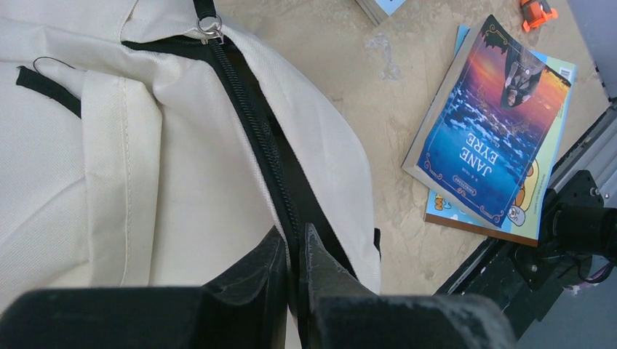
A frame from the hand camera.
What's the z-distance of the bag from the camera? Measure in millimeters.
~227 mm
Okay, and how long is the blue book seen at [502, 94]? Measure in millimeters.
~213 mm
